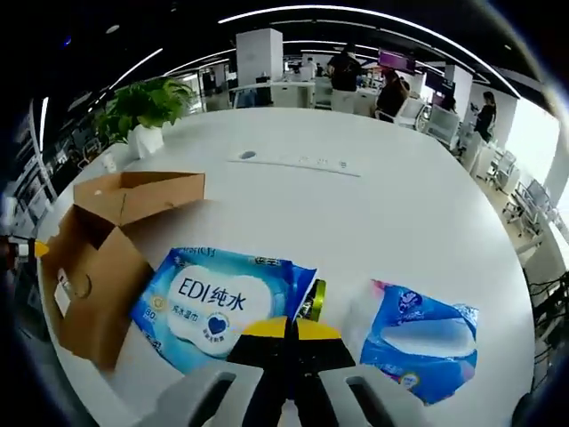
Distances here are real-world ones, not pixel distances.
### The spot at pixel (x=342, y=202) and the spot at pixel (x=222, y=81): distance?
633.6 cm

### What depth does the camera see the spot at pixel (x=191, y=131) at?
61.9 cm

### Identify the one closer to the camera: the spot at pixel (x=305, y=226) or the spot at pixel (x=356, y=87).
the spot at pixel (x=305, y=226)

